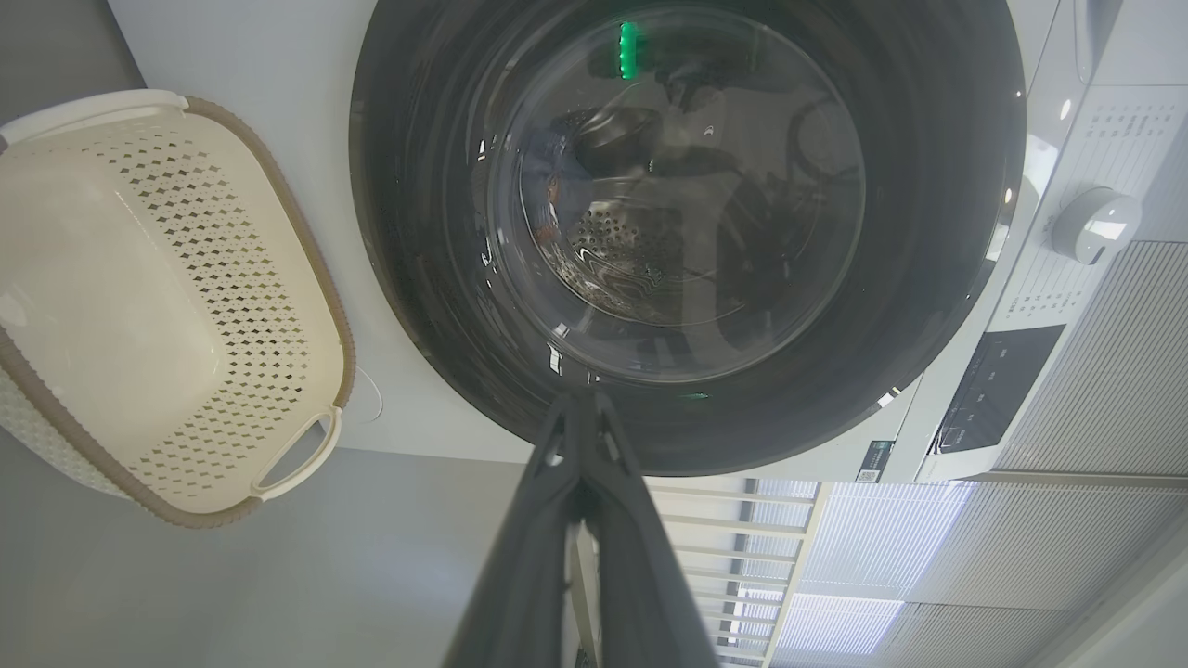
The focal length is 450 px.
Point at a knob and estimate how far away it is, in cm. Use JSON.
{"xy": [1095, 228], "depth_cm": 29.9}
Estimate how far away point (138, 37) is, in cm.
33.1
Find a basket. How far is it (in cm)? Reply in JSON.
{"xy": [179, 351], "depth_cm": 41.1}
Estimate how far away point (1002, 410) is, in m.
0.41
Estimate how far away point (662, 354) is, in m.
0.41
